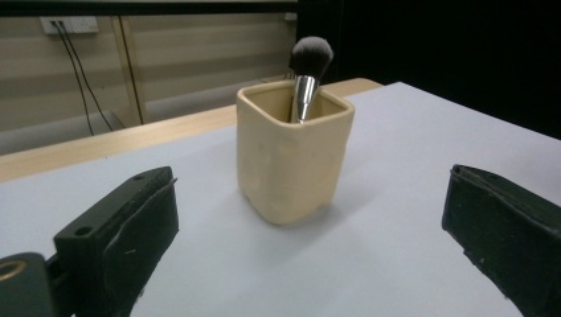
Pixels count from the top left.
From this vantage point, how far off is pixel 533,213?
around 6.4 centimeters
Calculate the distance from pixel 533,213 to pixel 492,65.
around 104.6 centimeters
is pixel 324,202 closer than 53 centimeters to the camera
yes
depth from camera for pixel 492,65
around 87.2 centimeters
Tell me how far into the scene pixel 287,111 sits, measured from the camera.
around 29.1 centimeters
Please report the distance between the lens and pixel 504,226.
around 7.0 centimeters
